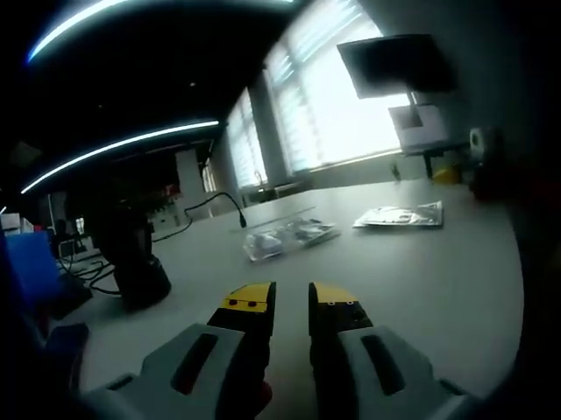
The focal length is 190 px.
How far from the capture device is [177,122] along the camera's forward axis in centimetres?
289.0

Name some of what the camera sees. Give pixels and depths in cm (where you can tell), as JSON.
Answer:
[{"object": "foil packet", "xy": [401, 215], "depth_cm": 28.7}, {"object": "clear packet", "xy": [285, 236]}]

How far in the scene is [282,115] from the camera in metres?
2.140

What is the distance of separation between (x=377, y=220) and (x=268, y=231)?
25.5cm

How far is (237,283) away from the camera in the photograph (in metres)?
0.238

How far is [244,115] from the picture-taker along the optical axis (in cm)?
300.1

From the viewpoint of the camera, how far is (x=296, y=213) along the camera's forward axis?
1.950ft

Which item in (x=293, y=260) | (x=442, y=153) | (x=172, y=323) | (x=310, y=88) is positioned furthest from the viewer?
(x=310, y=88)

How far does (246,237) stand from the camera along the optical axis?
46.9 cm

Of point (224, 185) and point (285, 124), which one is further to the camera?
point (224, 185)

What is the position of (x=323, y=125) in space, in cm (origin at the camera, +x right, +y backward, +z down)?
(35.6, -163.9, -82.3)

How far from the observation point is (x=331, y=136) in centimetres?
160.6

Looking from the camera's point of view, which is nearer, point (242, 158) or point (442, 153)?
point (442, 153)

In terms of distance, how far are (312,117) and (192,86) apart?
202.5 centimetres

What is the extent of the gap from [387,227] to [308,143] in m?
1.803

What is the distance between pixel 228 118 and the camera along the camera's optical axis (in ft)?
11.859

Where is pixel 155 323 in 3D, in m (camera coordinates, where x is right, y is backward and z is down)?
(-0.153, -0.145, 0.132)

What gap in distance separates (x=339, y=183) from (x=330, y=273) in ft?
5.265
